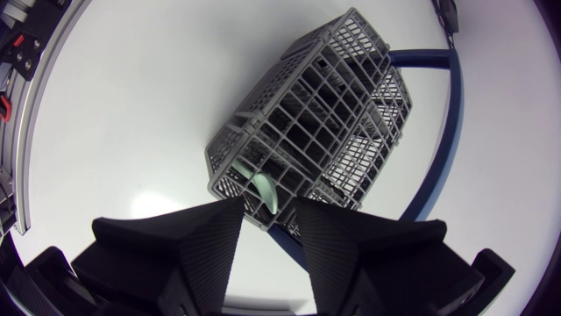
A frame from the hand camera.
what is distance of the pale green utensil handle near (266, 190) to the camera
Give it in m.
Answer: 0.135
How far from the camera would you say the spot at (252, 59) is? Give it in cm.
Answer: 24.3
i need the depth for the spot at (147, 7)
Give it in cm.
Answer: 17.3
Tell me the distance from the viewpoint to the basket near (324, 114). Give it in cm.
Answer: 16.2
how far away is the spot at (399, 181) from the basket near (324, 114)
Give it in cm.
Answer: 40.2
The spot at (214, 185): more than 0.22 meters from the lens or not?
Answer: no
